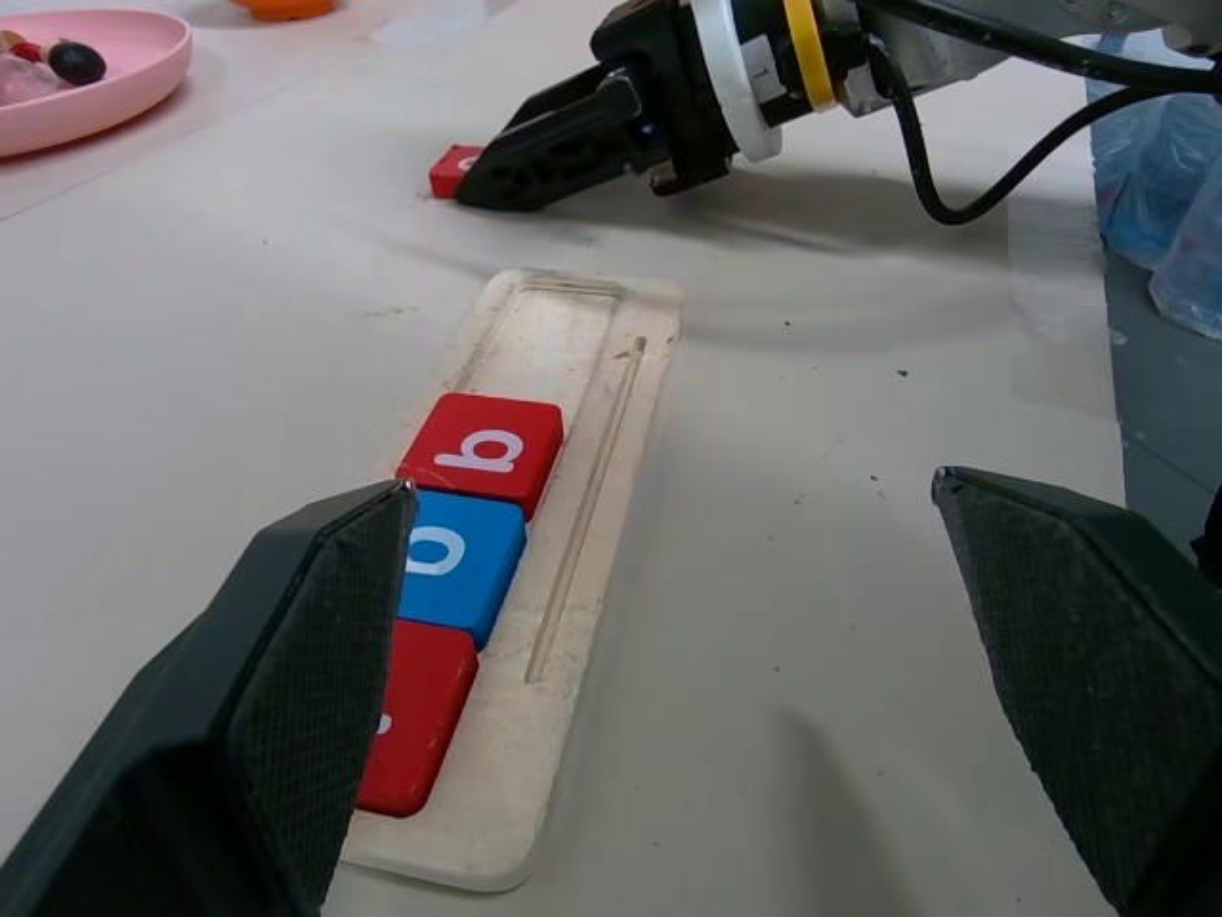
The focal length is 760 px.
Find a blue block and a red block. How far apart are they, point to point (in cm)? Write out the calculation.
Blue block: at (468, 539), depth ≈ 14.8 cm
Red block: at (434, 663), depth ≈ 12.8 cm
Difference in the image plane ≈ 1.9 cm
Depth difference = 14.8 - 12.8 = 2.0 cm
Distance = sqrt(difference in the image plane^2 + depth difference^2) = sqrt(1.9^2 + 2.0^2) = 2.8 cm
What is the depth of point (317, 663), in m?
0.07
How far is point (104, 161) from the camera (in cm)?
33.0
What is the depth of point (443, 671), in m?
0.13
